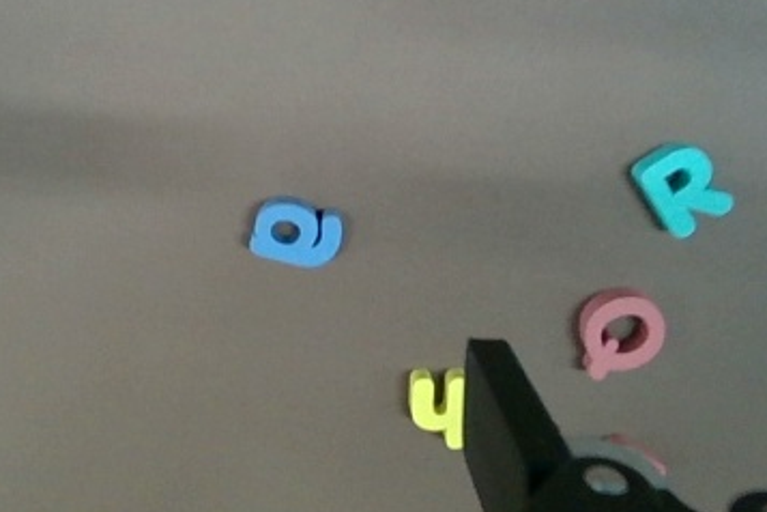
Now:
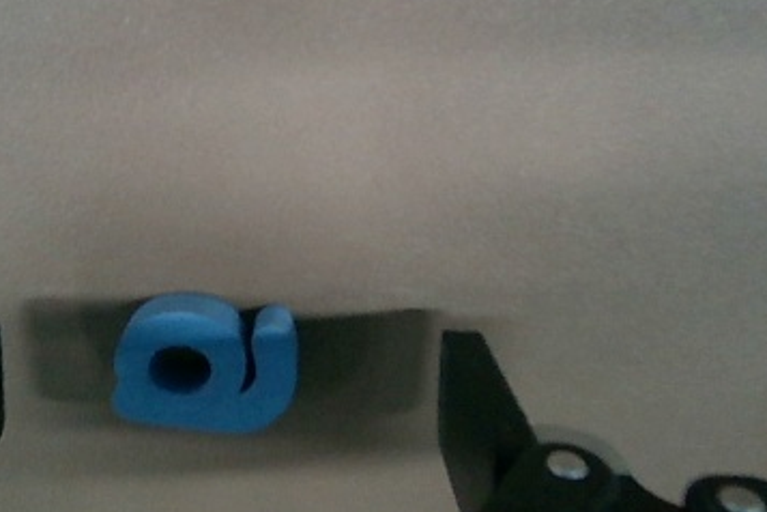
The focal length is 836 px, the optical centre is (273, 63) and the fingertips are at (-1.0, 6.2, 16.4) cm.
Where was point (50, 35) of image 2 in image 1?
[255, 76]
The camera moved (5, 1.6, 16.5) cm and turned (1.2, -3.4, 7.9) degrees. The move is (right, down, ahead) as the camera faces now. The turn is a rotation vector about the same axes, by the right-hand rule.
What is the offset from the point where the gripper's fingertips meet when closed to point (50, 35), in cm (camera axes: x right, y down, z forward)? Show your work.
Same point in image 1: (255, 76)
Lens distortion: small
Without the rotation = (255, 76) rotated by (-1.2, 3.4, -7.9) degrees = (308, 92)
Shift in x = 308 - 50 = 258 px
Pixels from centre = 308 - 273 = 35 px
Depth = (focal length · move right - pixels from centre · move ahead) / shift = (836 · 5 - 35 · 16.5) / 258 = (4180 - 577.5) / 258 = 3602.5 / 258 = 14.0 cm
Right of the camera = (x - centre x) · depth / focal length = (50 - 273) · 14.0 / 836 = -3.7 cm
Down from the camera = (y - centre y) · depth / focal length = (35 - 63) · 14.0 / 836 = -0.5 cm
Offset = (right, down, depth) - fingertips = (-3.7, -0.5, 14.0) - (-1.0, 6.2, 16.4) = (-2.7, -6.7, -2.4) cm
Would closing now pinch that exact spot? no
